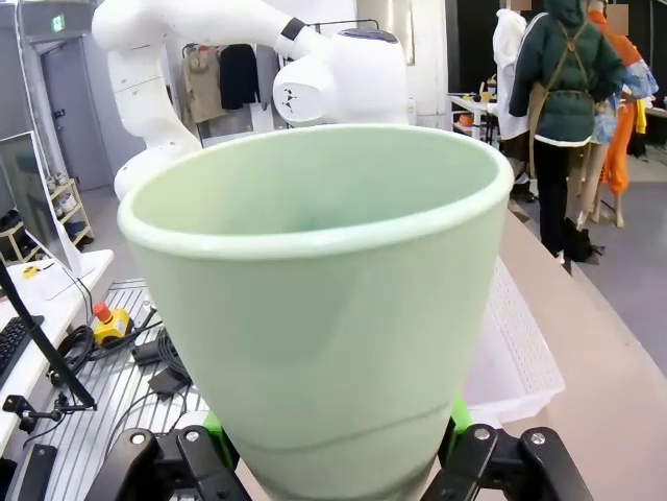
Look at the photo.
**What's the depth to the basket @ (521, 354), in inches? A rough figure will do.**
19 in.

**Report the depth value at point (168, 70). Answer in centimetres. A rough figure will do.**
306 cm.

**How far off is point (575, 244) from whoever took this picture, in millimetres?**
1977 mm.

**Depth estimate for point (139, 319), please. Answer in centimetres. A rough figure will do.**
81 cm.

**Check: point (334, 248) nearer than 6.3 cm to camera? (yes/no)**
Yes.

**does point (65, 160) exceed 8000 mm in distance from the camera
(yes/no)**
No.

